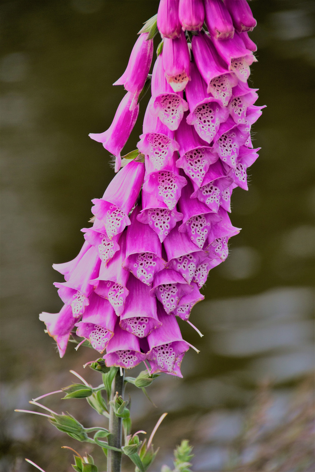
point-to-point distance the green sepal at (109,380)–the drooping flower at (119,128): 15.0cm.
point-to-point distance the flower tube at (113,279)–the spot at pixel (85,294): 2.3cm.
point-to-point distance the spot at pixel (213,130)–the spot at pixel (139,319): 11.4cm.
depth to the drooping flower at (119,128): 34.9cm.
